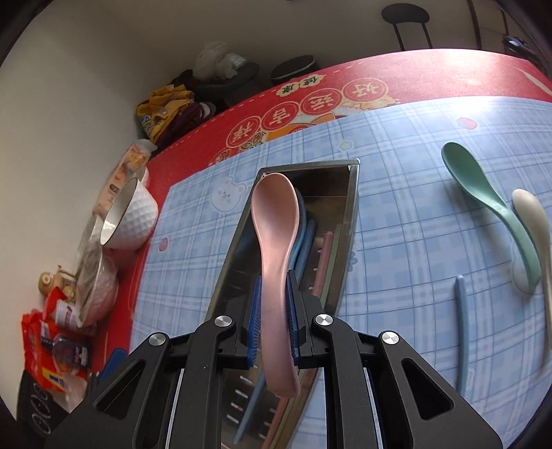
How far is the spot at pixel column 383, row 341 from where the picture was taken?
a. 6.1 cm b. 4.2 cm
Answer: a
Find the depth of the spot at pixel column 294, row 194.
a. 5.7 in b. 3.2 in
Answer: a
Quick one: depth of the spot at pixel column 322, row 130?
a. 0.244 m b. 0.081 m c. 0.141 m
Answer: a
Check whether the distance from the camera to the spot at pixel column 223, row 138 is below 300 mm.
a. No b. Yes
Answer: a
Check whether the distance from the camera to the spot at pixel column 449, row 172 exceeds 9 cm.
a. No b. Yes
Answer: b
